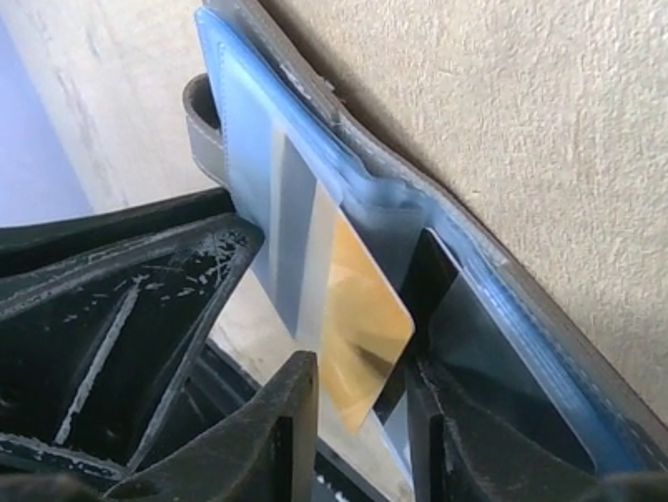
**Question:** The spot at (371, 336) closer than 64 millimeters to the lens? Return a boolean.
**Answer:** False

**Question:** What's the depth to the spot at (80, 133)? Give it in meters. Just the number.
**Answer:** 0.501

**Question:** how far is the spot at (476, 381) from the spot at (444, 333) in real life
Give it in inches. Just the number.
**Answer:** 0.5

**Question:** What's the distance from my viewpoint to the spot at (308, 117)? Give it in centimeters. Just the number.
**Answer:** 13.1

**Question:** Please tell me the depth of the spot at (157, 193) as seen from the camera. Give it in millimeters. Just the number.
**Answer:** 354

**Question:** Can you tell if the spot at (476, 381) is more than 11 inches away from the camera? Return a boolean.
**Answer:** False

